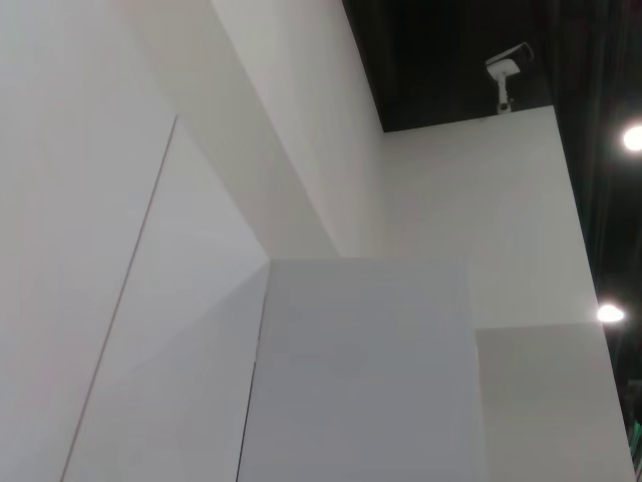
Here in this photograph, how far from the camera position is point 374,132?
8.148ft

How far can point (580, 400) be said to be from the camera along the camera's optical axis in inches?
71.86

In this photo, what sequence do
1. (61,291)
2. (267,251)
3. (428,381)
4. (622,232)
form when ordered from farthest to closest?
(622,232)
(267,251)
(428,381)
(61,291)

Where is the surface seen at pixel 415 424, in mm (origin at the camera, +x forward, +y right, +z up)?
(975, 161, -287)

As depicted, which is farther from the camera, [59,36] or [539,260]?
[539,260]

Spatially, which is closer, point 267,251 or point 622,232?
point 267,251

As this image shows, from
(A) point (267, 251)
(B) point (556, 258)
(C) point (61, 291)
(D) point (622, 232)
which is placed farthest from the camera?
(D) point (622, 232)

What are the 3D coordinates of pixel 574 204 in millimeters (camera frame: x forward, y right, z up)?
(2230, 940, 143)

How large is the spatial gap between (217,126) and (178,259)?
36.7 cm

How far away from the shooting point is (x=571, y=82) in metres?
3.17

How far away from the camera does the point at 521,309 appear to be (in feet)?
6.70

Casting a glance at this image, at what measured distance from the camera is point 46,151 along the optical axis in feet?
2.11

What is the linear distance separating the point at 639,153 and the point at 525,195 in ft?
5.37

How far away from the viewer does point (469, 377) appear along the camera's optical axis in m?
1.00

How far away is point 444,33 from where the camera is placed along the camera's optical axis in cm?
236.3

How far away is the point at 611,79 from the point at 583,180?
695mm

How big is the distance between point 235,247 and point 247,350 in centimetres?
18.0

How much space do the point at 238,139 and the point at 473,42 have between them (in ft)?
4.94

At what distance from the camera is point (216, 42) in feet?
3.88

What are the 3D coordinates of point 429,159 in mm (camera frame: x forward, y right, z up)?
(2538, 479, 351)

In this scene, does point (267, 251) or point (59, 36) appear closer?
point (59, 36)

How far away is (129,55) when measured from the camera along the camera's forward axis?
2.647ft
